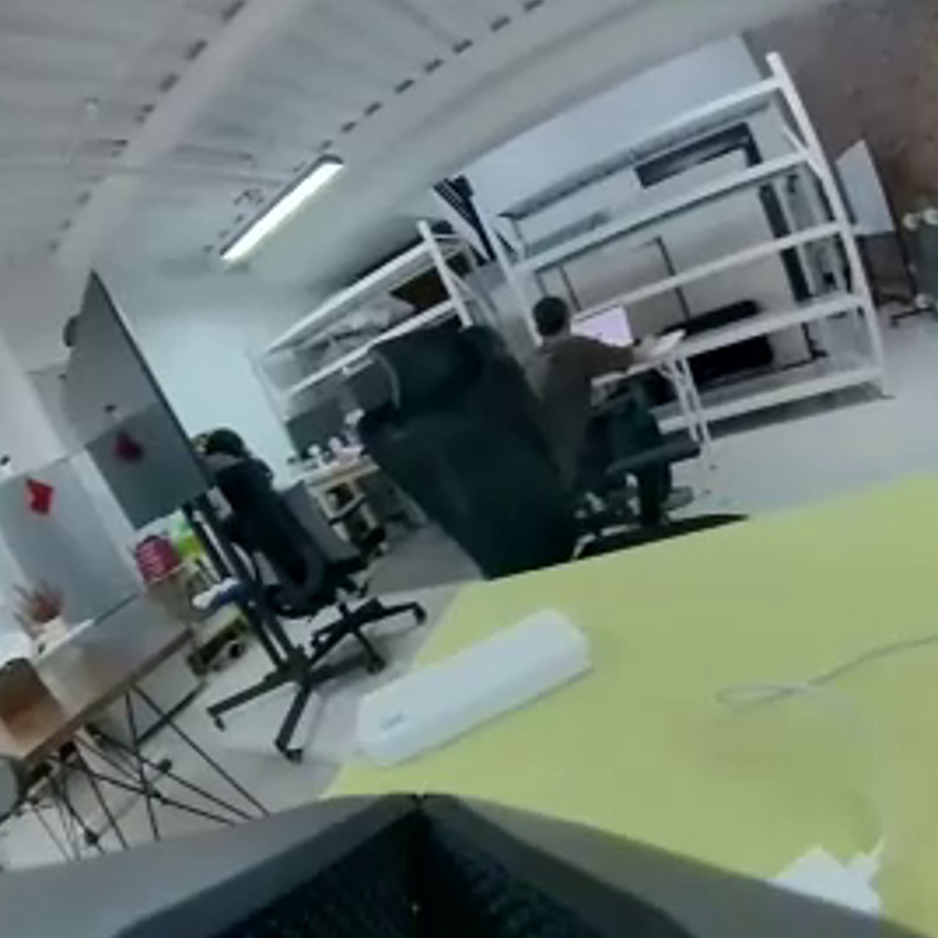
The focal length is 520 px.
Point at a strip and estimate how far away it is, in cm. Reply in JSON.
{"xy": [477, 680], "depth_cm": 45.3}
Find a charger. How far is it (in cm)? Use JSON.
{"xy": [838, 883], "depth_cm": 16.8}
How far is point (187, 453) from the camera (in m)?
1.386
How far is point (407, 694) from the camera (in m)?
0.479
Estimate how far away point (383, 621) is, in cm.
265.4
